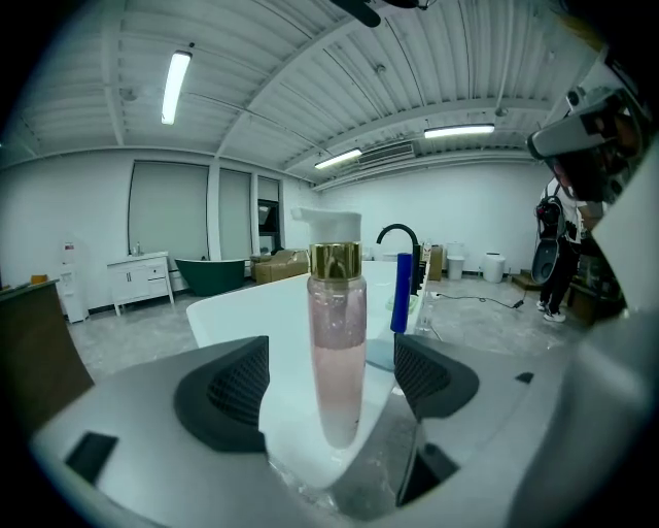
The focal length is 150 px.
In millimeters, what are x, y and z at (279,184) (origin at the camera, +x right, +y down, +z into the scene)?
(-1424, -2143, 3845)

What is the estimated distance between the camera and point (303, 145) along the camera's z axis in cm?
281.3

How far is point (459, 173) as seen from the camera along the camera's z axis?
2.632 m

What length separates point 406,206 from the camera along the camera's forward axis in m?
3.502

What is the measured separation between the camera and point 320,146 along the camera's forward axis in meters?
2.661

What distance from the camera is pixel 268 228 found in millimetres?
3838

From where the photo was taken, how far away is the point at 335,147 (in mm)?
2873

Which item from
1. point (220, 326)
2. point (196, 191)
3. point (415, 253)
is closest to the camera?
point (220, 326)

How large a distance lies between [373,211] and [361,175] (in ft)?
3.260

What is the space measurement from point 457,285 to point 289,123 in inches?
158.33

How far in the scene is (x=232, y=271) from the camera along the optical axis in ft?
8.254

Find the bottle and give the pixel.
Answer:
[338, 344]

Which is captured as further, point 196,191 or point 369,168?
point 369,168

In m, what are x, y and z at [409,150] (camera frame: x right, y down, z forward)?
(1.577, -2.304, 2.570)

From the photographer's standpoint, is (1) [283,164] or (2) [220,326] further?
(1) [283,164]

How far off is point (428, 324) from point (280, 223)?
3.934 metres

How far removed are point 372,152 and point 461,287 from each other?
10.612 feet

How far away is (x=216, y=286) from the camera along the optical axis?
228.1 centimetres
